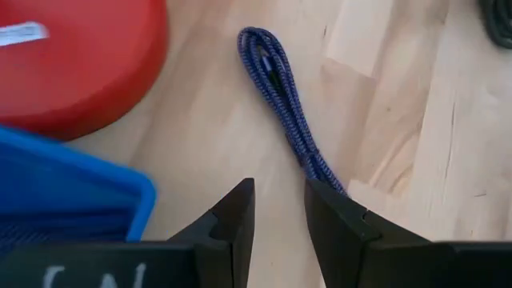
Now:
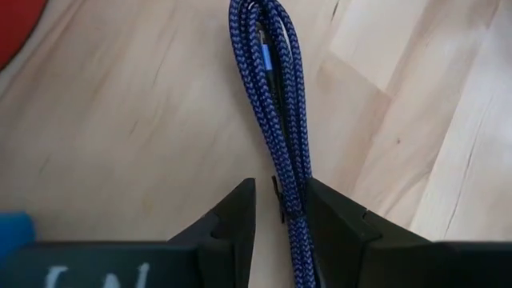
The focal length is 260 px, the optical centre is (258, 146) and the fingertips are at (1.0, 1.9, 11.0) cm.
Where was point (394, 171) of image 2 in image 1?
[390, 131]
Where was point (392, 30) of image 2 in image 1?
[368, 37]
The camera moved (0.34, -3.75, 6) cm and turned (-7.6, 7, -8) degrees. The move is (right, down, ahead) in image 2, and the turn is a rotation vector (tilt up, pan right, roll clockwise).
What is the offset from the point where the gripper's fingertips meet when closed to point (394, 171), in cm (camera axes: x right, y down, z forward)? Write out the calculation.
Same point in image 1: (390, 131)
Lens distortion: small
Corrected for the turn = (390, 131) rotated by (7.6, -7, 8) degrees = (357, 113)
Parallax in y = 113 - 171 = -58 px
Pixels from centre = 113 - 146 = -33 px
Depth = (focal length * move down - pixels from centre * move ahead) / parallax = (260 * (-3.75) - (-33) * 6) / (-58) = (-975 - (-198)) / (-58) = -777 / (-58) = 13.4 cm
Right of the camera = (x - centre x) * depth / focal length = (394 - 258) * 13.4 / 260 = 7.0 cm
Down from the camera = (y - centre y) * depth / focal length = (171 - 146) * 13.4 / 260 = 1.3 cm
Offset = (right, down, depth) - fingertips = (7.0, 1.3, 13.4) - (1.0, 1.9, 11.0) = (6.0, -0.6, 2.4) cm
Would closing now pinch that exact spot? no
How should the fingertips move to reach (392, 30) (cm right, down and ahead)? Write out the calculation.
Same point in image 1: (368, 37)
Lens distortion: small
Corrected for the turn = (368, 37) rotated by (7.6, -7, 8) degrees = (354, 15)
Parallax in x = 354 - 392 = -38 px
Pixels from centre = 354 - 258 = 96 px
Depth = (focal length * move right - pixels from centre * move ahead) / parallax = (260 * 0.34 - 96 * 6) / (-38) = (88.4 - 576) / (-38) = -487.6 / (-38) = 12.8 cm
Right of the camera = (x - centre x) * depth / focal length = (392 - 258) * 12.8 / 260 = 6.6 cm
Down from the camera = (y - centre y) * depth / focal length = (30 - 146) * 12.8 / 260 = -5.7 cm
Offset = (right, down, depth) - fingertips = (6.6, -5.7, 12.8) - (1.0, 1.9, 11.0) = (5.6, -7.6, 1.8) cm
Would closing now pinch that exact spot? no
